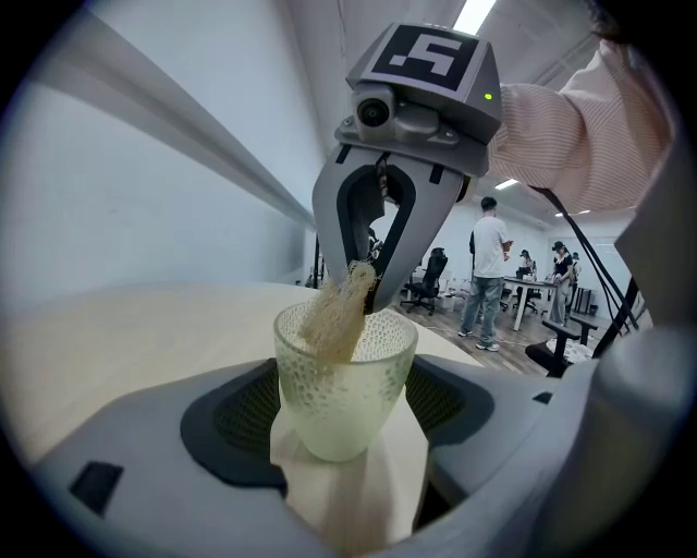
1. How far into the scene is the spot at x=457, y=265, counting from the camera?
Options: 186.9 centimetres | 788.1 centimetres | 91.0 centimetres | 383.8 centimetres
383.8 centimetres
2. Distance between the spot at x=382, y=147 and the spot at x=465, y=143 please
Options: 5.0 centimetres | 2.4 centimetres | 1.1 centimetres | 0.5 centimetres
5.0 centimetres
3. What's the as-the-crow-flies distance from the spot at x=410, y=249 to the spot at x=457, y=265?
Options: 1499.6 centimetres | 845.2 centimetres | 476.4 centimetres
476.4 centimetres
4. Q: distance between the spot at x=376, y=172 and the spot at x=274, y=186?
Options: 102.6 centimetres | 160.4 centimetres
160.4 centimetres
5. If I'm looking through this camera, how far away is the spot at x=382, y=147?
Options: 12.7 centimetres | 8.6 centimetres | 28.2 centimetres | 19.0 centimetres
8.6 centimetres
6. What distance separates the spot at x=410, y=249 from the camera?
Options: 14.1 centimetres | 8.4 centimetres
8.4 centimetres
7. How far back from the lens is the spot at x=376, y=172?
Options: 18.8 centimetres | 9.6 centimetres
9.6 centimetres
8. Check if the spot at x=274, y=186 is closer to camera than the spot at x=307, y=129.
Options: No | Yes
Yes
